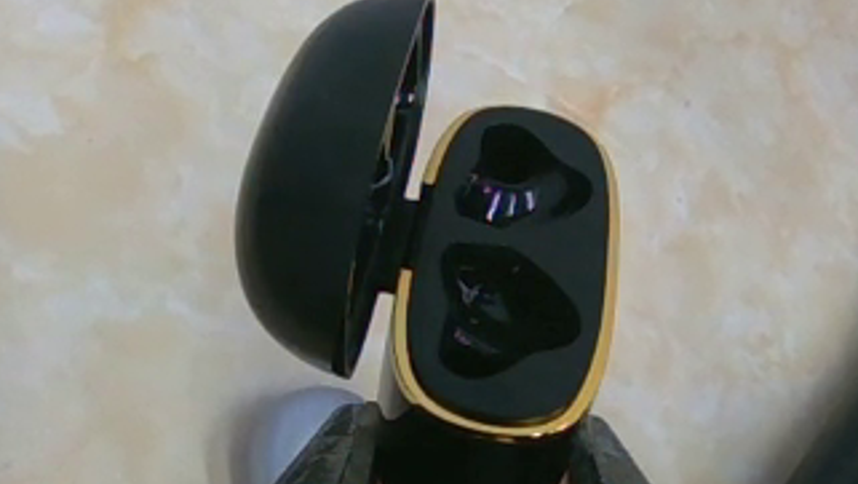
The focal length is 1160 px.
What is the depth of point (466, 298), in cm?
12.2
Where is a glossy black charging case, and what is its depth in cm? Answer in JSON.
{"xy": [485, 252], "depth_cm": 12.4}
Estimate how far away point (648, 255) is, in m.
0.495
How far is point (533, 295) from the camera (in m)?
0.125
